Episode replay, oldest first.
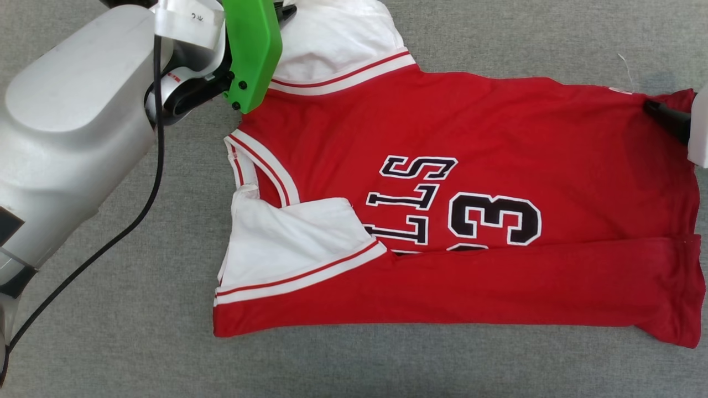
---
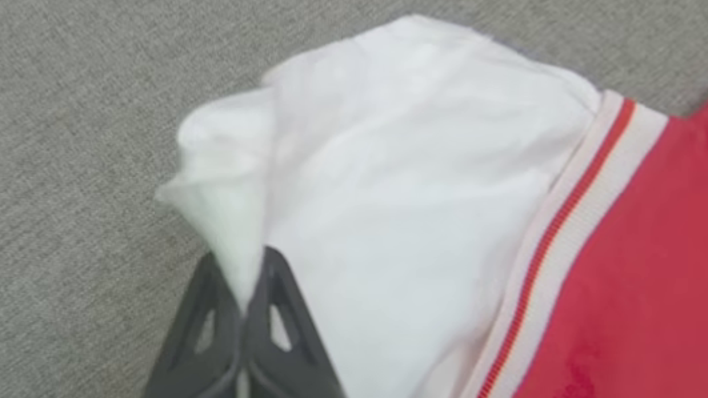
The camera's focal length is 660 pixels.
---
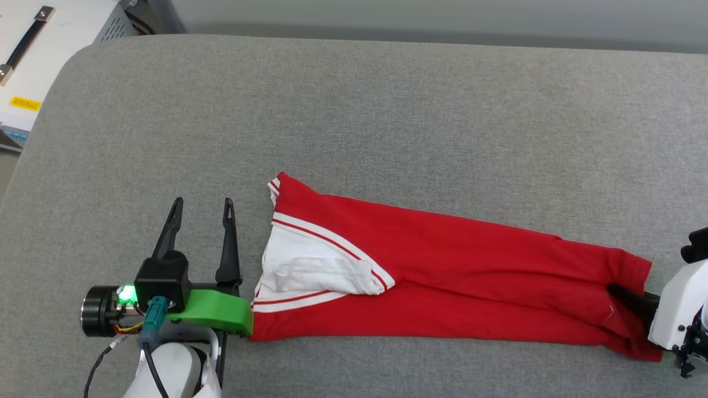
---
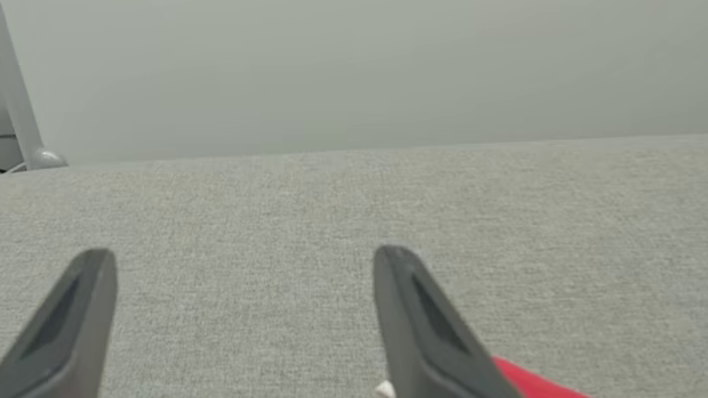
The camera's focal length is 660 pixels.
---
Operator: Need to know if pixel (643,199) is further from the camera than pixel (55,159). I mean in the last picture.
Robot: no
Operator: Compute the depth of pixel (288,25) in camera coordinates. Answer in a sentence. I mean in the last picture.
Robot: That's 60.7 cm.
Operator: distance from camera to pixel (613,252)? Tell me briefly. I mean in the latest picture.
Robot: 31.7 cm or so.
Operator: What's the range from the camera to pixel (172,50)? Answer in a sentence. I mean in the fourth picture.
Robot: The camera is 61.8 cm from pixel (172,50).
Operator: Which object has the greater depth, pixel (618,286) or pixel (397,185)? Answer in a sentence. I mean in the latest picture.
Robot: The farther one is pixel (397,185).
